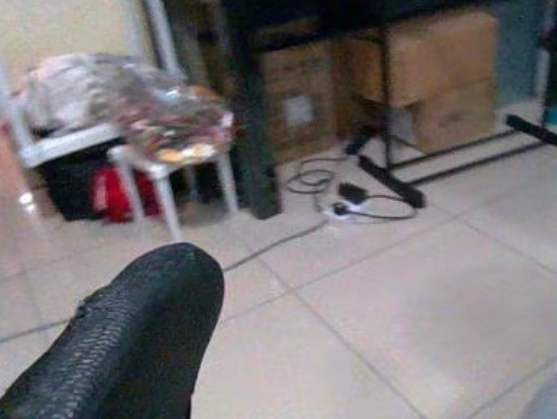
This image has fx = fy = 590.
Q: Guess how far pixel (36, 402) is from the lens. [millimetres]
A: 63 millimetres.
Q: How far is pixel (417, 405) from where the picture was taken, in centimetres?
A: 109.3 centimetres.
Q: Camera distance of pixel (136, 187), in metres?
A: 1.817 metres.
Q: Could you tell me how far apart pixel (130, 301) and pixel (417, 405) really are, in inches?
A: 43.9 inches.
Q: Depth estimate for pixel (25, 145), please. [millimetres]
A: 1767 millimetres.
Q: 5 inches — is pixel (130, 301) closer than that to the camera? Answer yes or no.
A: Yes.
